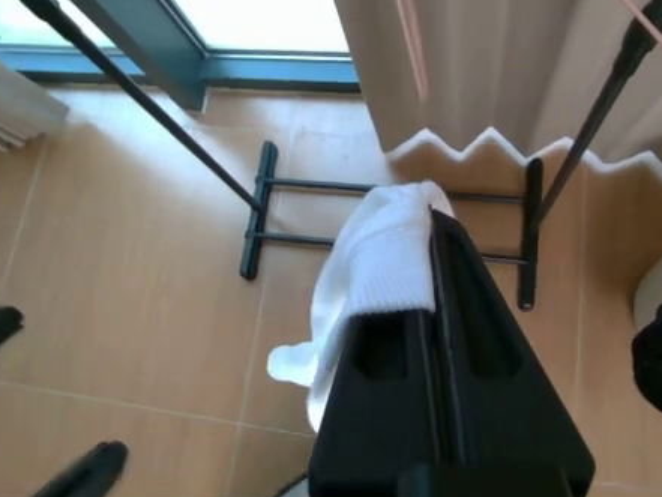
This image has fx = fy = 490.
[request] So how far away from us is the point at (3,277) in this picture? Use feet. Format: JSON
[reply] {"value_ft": 5.4}
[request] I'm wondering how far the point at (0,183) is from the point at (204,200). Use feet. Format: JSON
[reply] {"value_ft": 2.4}
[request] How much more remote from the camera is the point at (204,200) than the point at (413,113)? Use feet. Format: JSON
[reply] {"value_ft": 1.0}
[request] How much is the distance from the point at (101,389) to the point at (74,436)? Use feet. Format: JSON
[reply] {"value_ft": 0.5}
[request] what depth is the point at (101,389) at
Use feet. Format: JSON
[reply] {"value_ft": 4.8}
